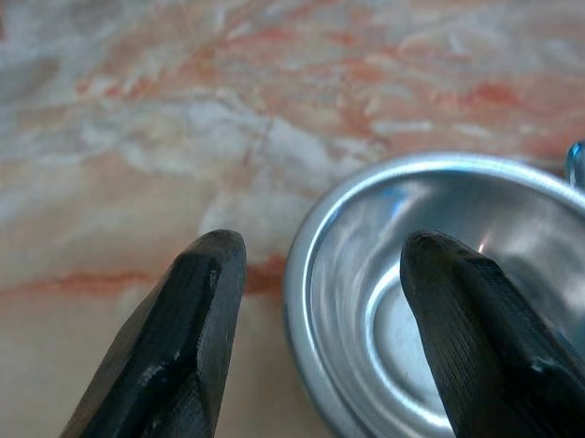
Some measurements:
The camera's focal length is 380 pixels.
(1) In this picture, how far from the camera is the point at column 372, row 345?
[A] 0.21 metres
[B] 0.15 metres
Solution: [B] 0.15 metres
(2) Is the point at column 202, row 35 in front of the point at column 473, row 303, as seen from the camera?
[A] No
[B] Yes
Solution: [A] No
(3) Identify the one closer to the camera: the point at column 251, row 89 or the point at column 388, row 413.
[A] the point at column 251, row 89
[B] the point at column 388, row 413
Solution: [B] the point at column 388, row 413
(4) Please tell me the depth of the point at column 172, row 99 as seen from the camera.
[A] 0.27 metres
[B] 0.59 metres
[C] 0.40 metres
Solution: [A] 0.27 metres
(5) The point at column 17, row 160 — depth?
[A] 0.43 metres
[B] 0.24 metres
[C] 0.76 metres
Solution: [B] 0.24 metres
